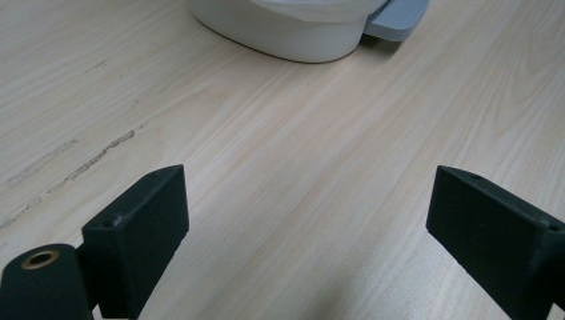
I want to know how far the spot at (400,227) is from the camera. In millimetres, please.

The depth is 164 mm.

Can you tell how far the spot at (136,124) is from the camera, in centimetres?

20.0 cm from the camera.

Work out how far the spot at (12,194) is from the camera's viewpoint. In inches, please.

Its depth is about 6.8 in.

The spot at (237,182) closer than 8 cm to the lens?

no

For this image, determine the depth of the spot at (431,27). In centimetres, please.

About 26.2 cm.

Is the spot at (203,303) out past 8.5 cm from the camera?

yes

